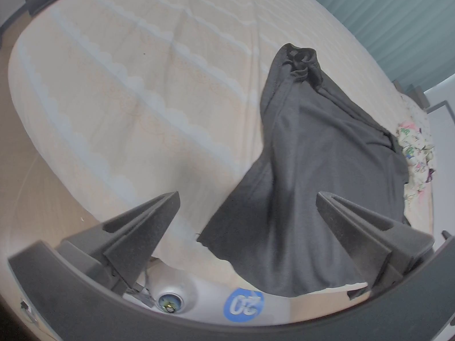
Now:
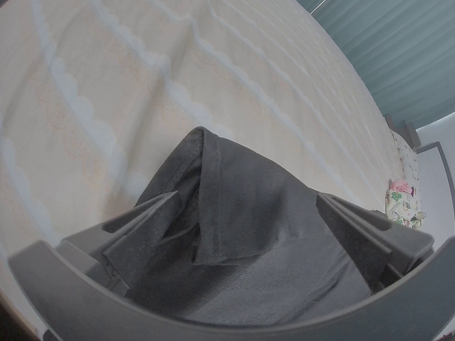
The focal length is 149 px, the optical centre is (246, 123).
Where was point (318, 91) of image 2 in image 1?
[326, 46]
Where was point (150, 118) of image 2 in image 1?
[258, 42]
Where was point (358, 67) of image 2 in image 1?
[360, 38]
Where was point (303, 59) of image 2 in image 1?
[313, 28]
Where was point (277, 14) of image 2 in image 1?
[288, 0]
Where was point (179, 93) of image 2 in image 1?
[263, 36]
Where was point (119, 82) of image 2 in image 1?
[238, 29]
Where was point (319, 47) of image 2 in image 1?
[323, 21]
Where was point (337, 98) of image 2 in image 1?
[341, 54]
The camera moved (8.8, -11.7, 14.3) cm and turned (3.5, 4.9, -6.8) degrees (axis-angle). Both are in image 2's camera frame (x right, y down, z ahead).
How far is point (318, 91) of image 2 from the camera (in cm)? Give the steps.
Same point in image 1: (326, 46)
Lens distortion: too large to triangulate
Depth by eye ≈ 29.4 cm
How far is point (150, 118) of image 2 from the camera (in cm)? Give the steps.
Same point in image 1: (258, 42)
Lens distortion: too large to triangulate
Depth by eye ≈ 10.2 cm
